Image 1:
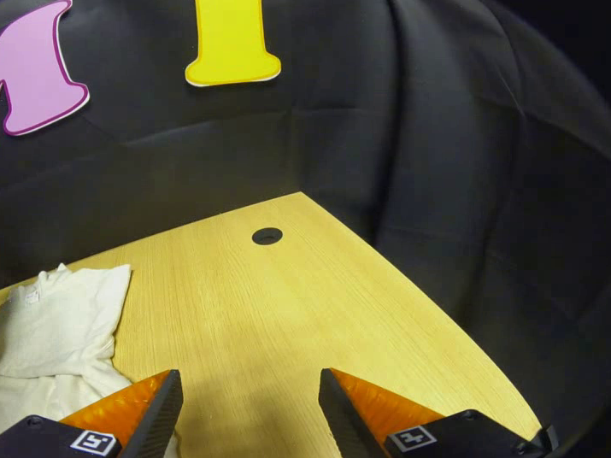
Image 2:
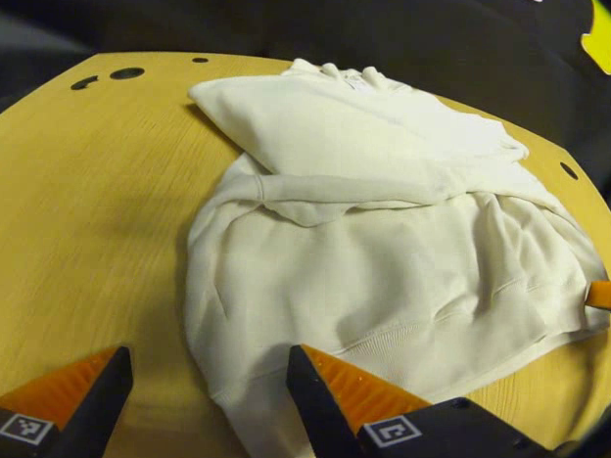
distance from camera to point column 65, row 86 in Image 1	10.0 in.
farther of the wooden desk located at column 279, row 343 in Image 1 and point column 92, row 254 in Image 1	Point column 92, row 254 in Image 1.
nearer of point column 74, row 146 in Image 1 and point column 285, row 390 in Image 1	Point column 285, row 390 in Image 1.
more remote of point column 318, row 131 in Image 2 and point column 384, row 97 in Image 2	Point column 384, row 97 in Image 2.
